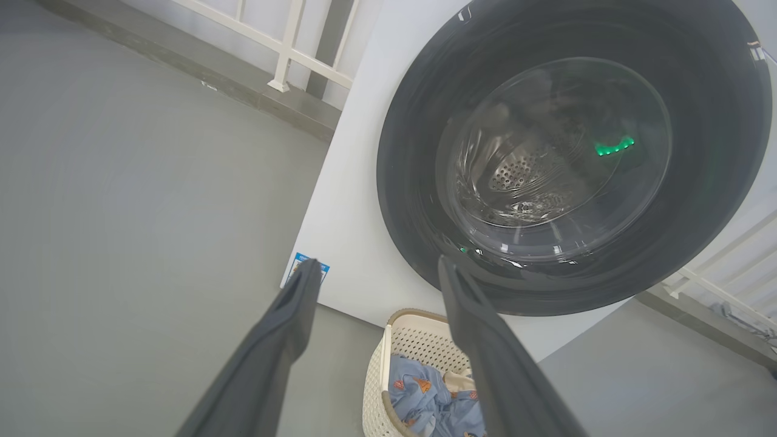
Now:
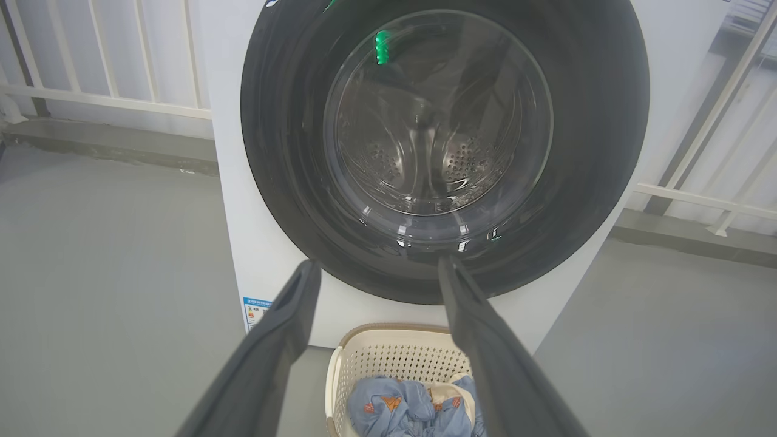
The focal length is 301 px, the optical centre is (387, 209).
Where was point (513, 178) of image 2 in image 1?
[598, 222]
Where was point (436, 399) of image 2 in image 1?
[449, 387]
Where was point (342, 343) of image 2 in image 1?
[390, 322]
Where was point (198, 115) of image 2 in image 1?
[235, 27]
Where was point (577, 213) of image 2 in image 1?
[645, 271]
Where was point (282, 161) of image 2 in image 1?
[416, 145]
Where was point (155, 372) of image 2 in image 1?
[182, 304]
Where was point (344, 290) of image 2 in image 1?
[399, 273]
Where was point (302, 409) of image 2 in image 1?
[327, 371]
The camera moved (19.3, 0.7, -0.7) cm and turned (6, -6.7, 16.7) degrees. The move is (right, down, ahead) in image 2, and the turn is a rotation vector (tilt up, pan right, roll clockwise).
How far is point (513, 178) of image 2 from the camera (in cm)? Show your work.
Match in image 1: (598, 222)
Lens distortion: small
With the camera's turn undone = (598, 222) rotated by (-6, 6.7, -16.7) degrees = (654, 183)
Shift in x = 654 - 513 = 141 px
Pixels from centre = 654 - 387 = 267 px
Depth = (focal length * move right - pixels from centre * move ahead) / shift = (301 * 19.3 - 267 * (-0.7)) / 141 = (5809.3 - (-186.9)) / 141 = 5996.2 / 141 = 42.5 cm
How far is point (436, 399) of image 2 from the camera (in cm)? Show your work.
Match in image 1: (449, 387)
Lens distortion: small
With the camera's turn undone = (449, 387) rotated by (-6, 6.7, -16.7) degrees = (552, 407)
Shift in x = 552 - 436 = 116 px
Pixels from centre = 552 - 387 = 165 px
Depth = (focal length * move right - pixels from centre * move ahead) / shift = (301 * 19.3 - 165 * (-0.7)) / 116 = (5809.3 - (-115.5)) / 116 = 5924.8 / 116 = 51.1 cm
